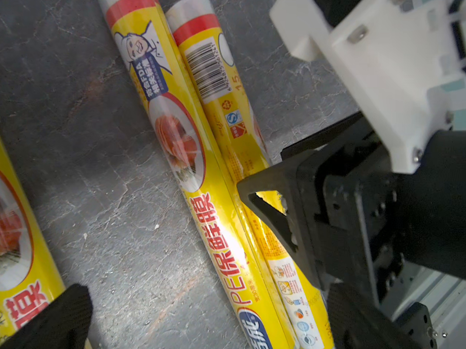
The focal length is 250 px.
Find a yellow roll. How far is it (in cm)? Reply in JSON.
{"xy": [129, 3], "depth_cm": 16.1}
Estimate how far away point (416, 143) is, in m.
0.096
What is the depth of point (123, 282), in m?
0.192
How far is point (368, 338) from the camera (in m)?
0.068
